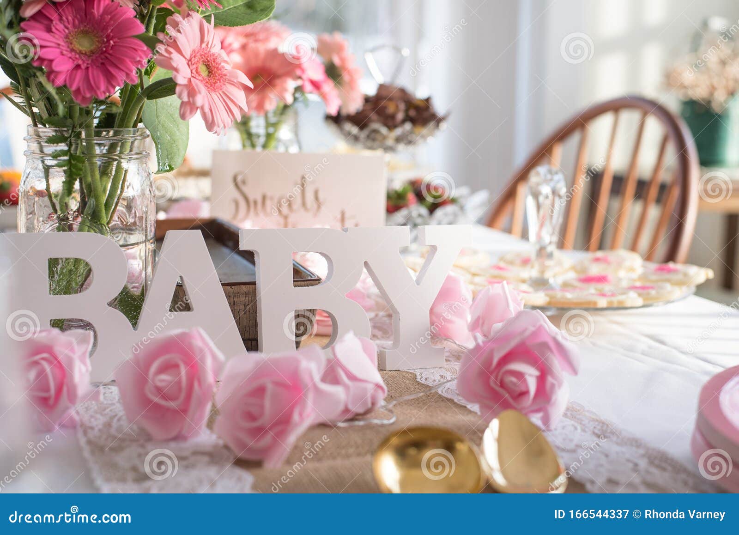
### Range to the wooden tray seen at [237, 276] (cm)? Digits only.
80.9

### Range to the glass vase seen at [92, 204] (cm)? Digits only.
70.9

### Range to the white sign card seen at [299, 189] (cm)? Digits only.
105.6

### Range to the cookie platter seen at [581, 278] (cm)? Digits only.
95.1

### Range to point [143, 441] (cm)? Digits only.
61.5

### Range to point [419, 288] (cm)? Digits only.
75.0

